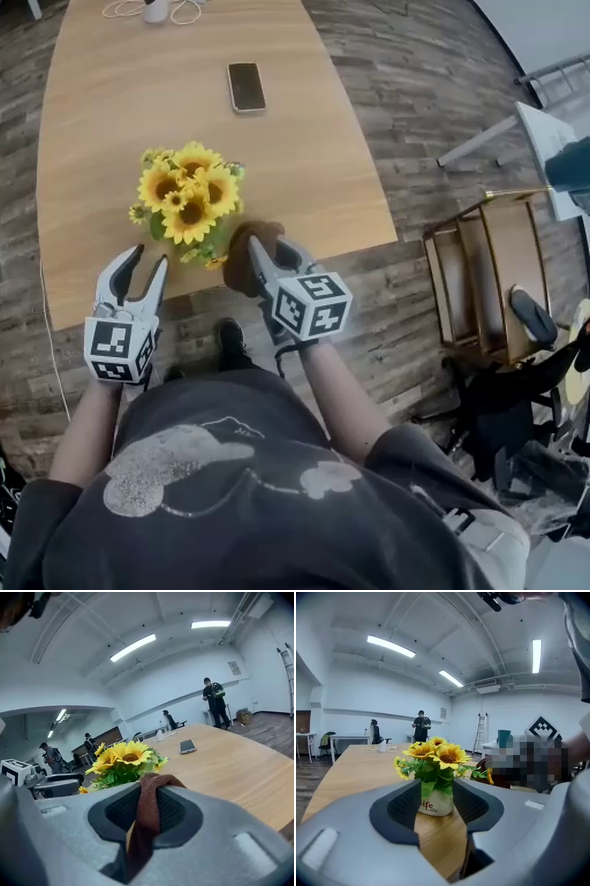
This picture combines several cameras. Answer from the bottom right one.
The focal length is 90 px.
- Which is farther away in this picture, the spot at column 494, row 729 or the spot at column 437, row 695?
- The spot at column 437, row 695
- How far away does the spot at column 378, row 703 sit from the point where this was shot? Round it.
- Approx. 2.4 m
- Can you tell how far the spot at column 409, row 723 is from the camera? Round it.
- Approx. 3.4 m
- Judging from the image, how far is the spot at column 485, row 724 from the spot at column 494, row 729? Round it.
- Approx. 0.4 m
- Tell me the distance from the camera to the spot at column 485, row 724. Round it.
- Approx. 3.7 m
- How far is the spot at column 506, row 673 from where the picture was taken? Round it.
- Approx. 2.5 m
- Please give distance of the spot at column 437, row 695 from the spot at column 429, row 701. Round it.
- Approx. 0.7 m
